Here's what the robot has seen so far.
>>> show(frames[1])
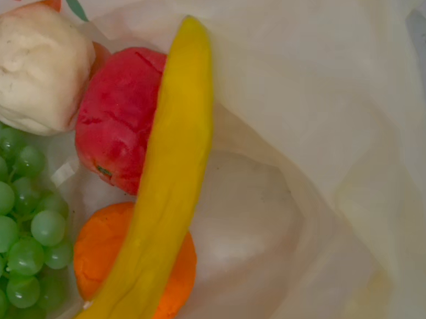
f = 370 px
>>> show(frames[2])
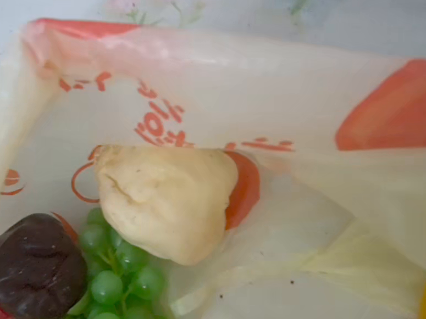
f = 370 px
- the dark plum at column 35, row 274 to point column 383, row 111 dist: 156 millimeters
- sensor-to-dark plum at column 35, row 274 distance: 170 millimeters
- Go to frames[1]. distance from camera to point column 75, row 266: 183 millimeters
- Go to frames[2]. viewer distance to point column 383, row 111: 123 millimeters
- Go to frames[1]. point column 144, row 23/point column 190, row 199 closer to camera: Point column 190, row 199
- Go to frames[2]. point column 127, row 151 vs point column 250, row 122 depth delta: 49 millimeters
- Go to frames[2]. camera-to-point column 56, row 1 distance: 316 millimeters
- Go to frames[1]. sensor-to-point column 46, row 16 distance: 188 millimeters
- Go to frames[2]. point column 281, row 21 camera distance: 269 millimeters
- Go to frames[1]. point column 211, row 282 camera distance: 228 millimeters
